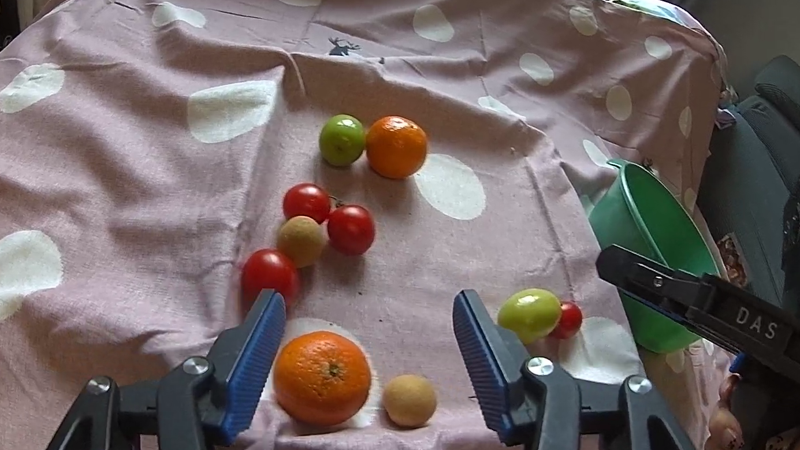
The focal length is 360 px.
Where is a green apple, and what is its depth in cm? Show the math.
Position in the image: (341, 139)
Edge pixels: (342, 114), (342, 167)
Apparent size = 167 - 114 = 53 px
True size ≈ 3.8 cm
Depth = focal length · true size / apparent size = 360 · 3.8 / 53 = 25.8 cm
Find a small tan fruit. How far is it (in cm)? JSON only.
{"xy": [409, 400], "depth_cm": 14.7}
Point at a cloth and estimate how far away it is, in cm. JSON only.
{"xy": [112, 153], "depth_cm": 17.7}
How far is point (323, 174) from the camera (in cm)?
24.8
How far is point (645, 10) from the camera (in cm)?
54.0
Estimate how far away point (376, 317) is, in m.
0.193
